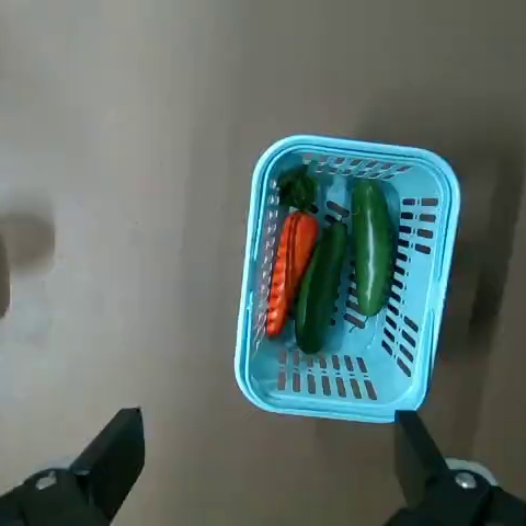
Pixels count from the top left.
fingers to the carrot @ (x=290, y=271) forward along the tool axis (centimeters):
37
